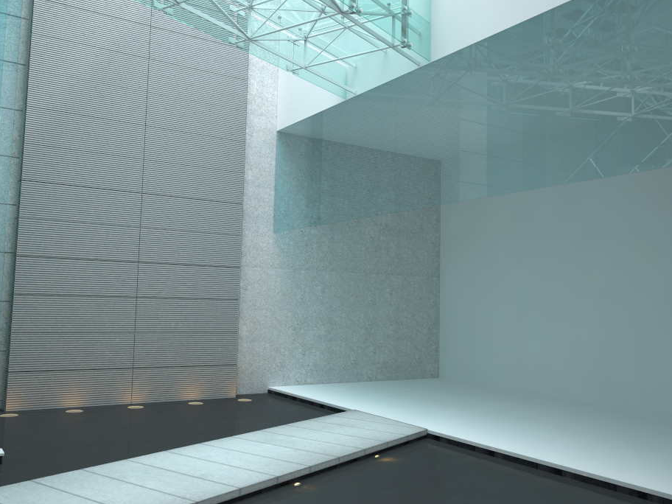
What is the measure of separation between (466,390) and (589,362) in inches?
49.0

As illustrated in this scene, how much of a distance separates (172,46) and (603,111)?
407 cm

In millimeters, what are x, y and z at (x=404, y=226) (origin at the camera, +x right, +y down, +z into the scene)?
(813, -301, 7718)

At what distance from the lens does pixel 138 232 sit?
581 centimetres

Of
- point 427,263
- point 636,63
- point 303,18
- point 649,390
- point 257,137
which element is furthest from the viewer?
point 427,263

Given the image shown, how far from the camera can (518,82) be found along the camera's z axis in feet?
13.4

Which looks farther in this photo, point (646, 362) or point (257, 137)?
point (257, 137)

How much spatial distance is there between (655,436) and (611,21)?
2812mm

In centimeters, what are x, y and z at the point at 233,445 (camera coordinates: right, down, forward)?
(-62, 116, 392)

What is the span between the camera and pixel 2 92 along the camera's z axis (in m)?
3.71

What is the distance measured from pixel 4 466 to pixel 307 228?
4015mm

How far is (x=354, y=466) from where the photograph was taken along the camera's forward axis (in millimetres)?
3730

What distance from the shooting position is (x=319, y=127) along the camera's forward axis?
6110mm

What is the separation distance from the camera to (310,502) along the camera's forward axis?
304cm

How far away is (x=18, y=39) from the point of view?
12.4 ft

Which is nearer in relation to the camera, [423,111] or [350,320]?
[423,111]

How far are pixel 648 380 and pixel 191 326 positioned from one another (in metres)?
4.06

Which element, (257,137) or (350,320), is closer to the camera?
(257,137)

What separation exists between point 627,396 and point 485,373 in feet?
5.60

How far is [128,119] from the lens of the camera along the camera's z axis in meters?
5.82

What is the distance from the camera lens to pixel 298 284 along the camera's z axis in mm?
6894

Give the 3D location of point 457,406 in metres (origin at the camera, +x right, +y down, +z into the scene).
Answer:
(1.05, 1.33, 5.68)

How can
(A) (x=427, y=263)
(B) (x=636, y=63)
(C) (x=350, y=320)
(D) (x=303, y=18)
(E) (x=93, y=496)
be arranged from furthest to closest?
1. (A) (x=427, y=263)
2. (C) (x=350, y=320)
3. (D) (x=303, y=18)
4. (B) (x=636, y=63)
5. (E) (x=93, y=496)
